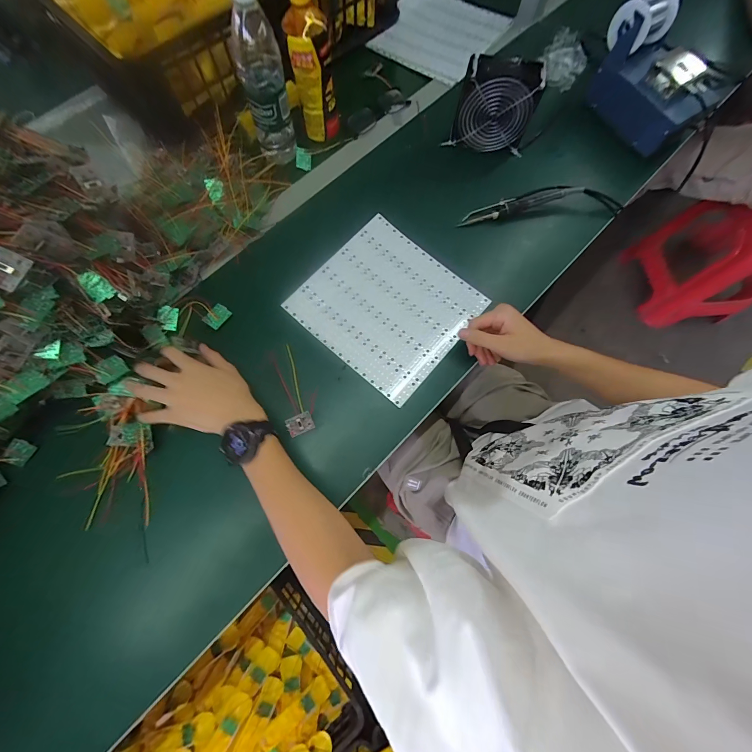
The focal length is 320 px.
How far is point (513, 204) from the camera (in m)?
0.54
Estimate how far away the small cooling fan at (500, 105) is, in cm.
53.4
